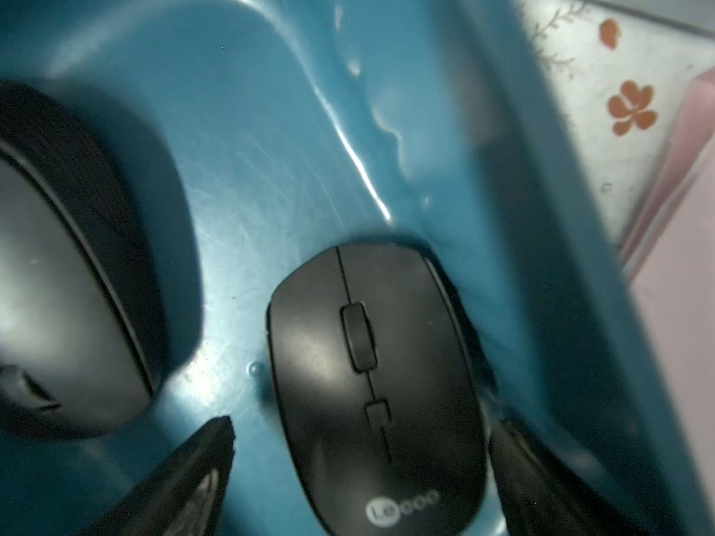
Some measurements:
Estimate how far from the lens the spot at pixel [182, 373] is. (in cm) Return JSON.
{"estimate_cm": 11.1}

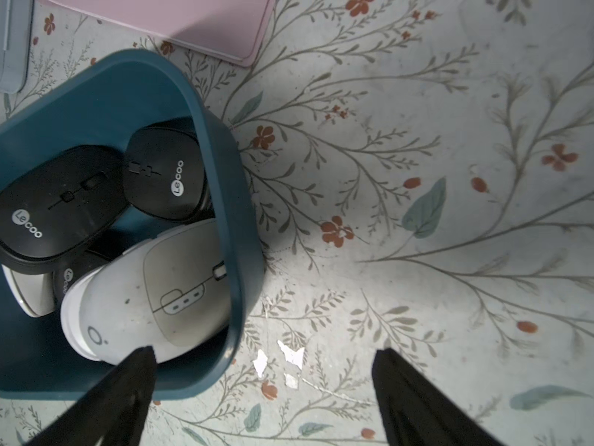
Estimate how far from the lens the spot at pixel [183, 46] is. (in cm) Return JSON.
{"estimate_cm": 17.4}

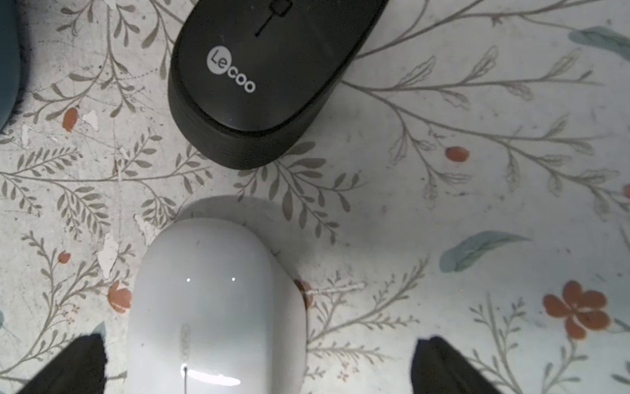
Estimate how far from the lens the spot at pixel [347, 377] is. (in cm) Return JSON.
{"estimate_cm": 16.5}

